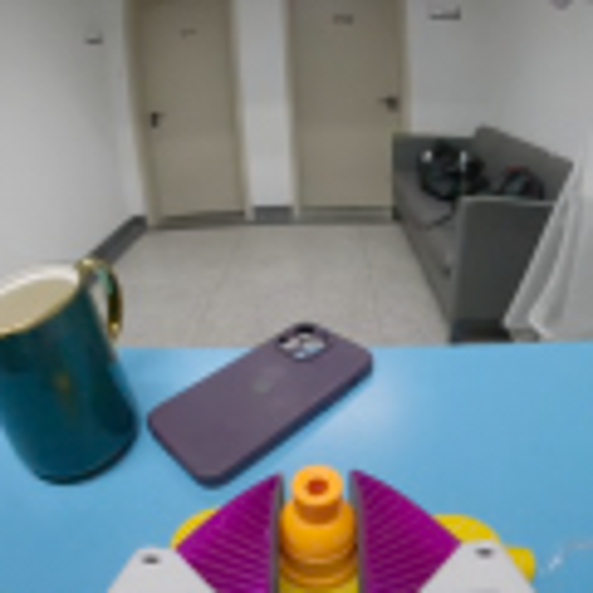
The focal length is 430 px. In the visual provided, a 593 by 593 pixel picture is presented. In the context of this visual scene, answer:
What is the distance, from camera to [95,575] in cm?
17.5

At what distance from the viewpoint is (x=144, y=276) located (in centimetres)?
258.5

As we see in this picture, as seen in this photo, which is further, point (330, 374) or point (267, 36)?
point (267, 36)

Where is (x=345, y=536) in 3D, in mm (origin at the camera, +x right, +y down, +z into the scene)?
(18, 87, 138)

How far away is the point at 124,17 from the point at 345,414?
365.3 centimetres

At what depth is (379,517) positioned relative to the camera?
0.12m

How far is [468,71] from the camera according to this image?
285.4 cm

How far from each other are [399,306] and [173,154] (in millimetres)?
2292

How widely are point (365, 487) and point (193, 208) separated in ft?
11.73

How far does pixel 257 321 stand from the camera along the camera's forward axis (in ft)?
6.72

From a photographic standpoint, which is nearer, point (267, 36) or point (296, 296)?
point (296, 296)

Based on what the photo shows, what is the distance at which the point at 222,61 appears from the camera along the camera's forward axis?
2964 mm

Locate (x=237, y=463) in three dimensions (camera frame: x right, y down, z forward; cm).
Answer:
(-3.5, 9.8, 24.0)

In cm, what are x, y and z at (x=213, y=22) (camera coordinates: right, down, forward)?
(-66.0, -216.1, 281.8)

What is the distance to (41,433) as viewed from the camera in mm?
208

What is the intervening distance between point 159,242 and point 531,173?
2.58 meters

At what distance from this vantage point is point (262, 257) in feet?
8.97

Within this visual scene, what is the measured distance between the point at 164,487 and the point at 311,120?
10.740 ft

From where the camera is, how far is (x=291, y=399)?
286mm

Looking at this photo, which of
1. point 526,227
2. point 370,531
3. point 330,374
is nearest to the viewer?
point 370,531

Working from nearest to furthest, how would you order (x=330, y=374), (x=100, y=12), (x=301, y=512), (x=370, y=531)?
(x=370, y=531) → (x=301, y=512) → (x=330, y=374) → (x=100, y=12)

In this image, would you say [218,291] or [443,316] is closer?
[443,316]

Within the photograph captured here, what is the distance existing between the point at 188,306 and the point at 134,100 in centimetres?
194.5
